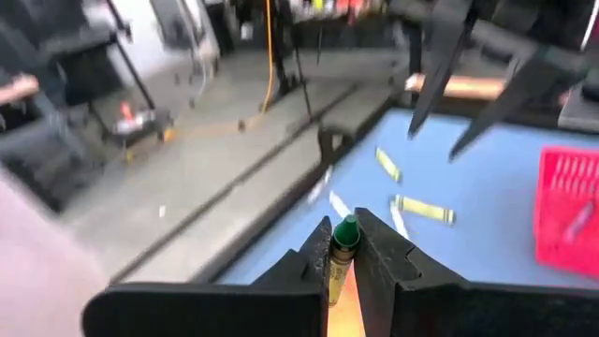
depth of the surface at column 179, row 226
about 5.9 feet
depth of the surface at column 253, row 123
about 9.0 feet
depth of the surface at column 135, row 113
about 10.7 feet
